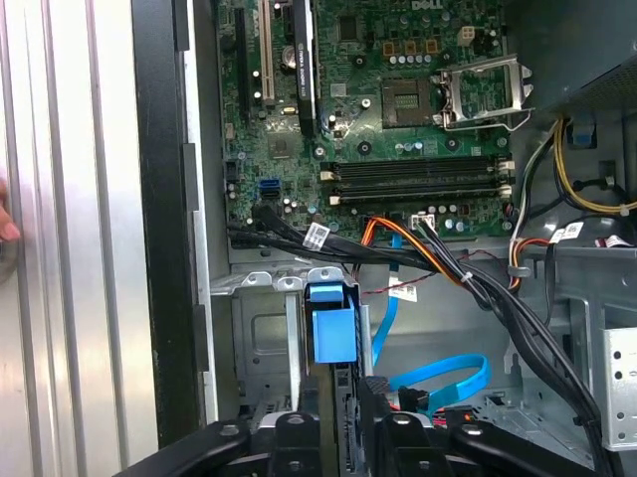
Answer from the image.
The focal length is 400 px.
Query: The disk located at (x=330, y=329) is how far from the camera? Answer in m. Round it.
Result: 0.20 m
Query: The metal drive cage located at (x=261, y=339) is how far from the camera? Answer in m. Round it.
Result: 0.35 m
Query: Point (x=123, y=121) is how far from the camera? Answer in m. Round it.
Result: 0.36 m
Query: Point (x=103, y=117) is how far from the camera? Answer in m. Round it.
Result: 0.36 m
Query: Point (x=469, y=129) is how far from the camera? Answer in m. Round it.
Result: 0.34 m
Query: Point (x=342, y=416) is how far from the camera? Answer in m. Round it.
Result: 0.20 m
